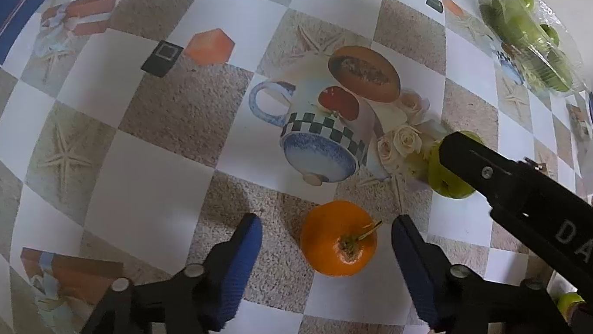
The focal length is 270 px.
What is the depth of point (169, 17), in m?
0.145
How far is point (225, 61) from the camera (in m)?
0.149
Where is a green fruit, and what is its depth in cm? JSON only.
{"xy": [444, 182], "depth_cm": 14.5}
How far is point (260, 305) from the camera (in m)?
0.119
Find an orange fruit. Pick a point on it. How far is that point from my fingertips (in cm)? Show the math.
Where the fingertips would meet: at (324, 217), depth ≈ 13.1 cm
Orange fruit: at (337, 236), depth ≈ 11.0 cm
Ahead = object depth - fingertip depth = 11.0 - 13.1 = -2.1 cm
Right of the fingertips ≈ 0.6 cm
Down from the fingertips ≈ 0.3 cm
Straight-line distance = √(ahead² + right² + down²) = √((-2.1)² + 0.6² + 0.3²) = 2.2 cm
